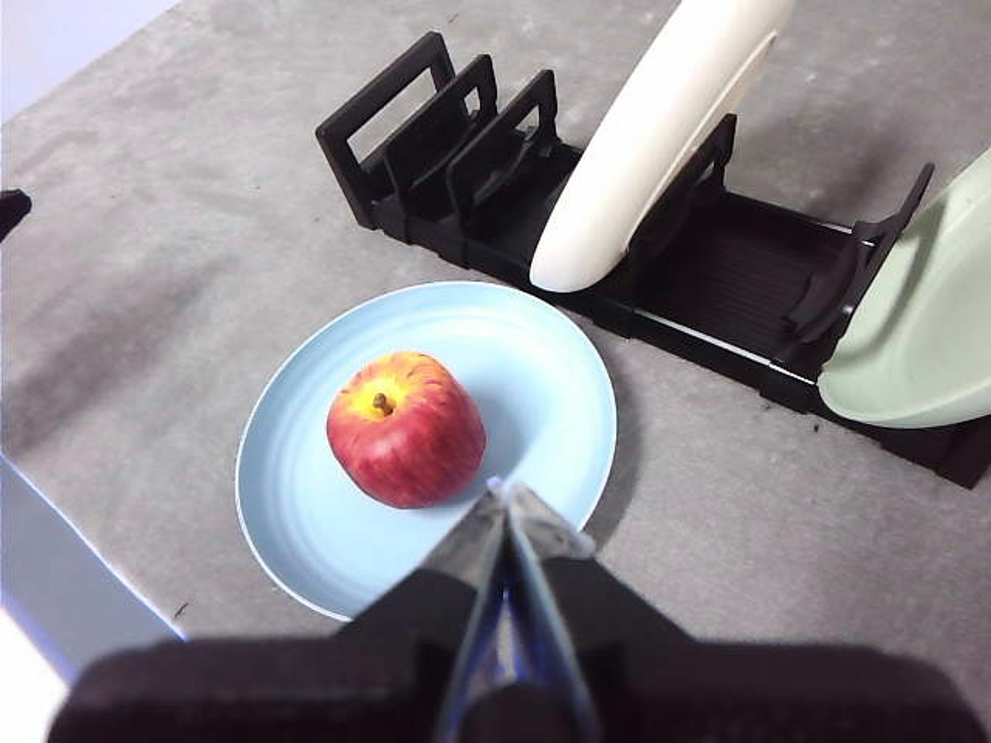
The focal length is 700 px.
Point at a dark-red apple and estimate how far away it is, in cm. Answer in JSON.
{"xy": [404, 431], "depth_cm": 30.3}
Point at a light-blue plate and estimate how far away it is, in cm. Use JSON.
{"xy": [536, 373], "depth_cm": 38.8}
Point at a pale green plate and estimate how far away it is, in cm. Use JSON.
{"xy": [923, 335], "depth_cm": 33.4}
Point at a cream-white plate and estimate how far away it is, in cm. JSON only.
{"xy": [657, 132], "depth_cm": 26.0}
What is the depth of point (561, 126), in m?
0.521
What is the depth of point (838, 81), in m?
0.491
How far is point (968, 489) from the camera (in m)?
0.317
